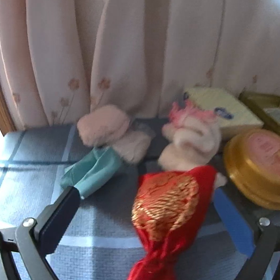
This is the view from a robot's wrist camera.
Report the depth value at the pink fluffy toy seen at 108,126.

8.0 inches, roughly.

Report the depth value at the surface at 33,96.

8.6 inches, roughly.

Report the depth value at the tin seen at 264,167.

4.8 inches, roughly.

